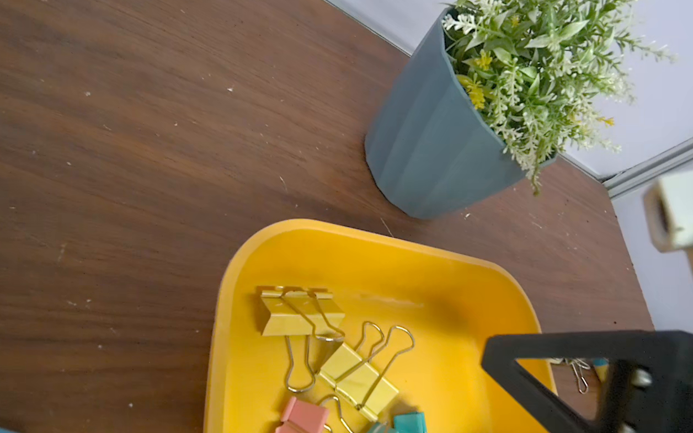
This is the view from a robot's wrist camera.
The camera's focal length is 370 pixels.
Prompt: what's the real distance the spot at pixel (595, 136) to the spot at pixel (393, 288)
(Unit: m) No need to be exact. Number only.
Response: 0.18

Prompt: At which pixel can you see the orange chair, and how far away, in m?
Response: no orange chair in this image

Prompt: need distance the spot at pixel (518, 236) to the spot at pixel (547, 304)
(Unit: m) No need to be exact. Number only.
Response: 0.08

